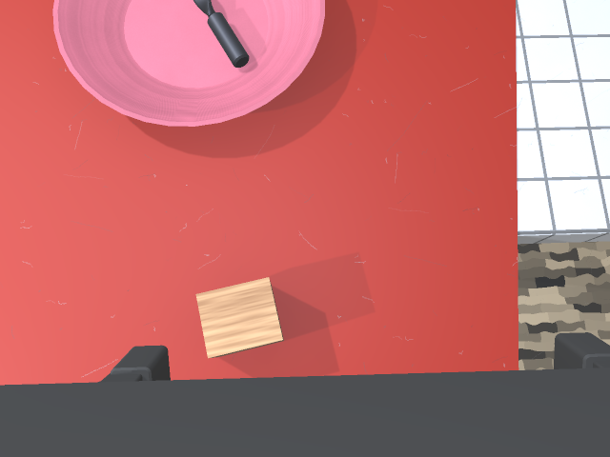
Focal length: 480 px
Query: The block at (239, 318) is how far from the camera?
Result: ~248 millimetres.
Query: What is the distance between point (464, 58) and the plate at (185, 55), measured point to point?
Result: ~188 millimetres.
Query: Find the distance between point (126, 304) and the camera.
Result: ~282 millimetres.
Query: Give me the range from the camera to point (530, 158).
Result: ~311 millimetres.
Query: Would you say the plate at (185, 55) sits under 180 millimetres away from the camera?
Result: No.
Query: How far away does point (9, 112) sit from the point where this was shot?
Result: ~309 millimetres.
